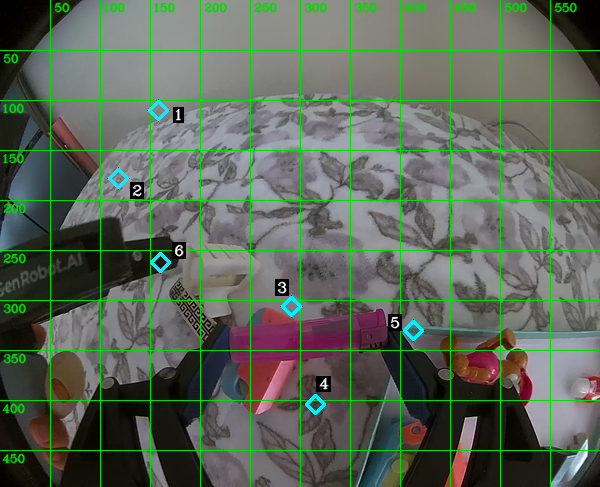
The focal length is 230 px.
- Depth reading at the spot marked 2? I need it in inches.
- 14.0 inches
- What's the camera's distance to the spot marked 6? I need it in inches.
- 4.1 inches
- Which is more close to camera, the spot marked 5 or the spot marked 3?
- The spot marked 5
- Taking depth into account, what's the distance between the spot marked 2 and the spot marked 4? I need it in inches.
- 21.4 inches
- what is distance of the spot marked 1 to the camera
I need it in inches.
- 17.2 inches
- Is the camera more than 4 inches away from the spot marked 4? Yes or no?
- Yes
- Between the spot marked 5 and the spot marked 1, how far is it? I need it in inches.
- 28.9 inches
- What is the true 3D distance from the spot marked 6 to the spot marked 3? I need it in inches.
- 3.8 inches
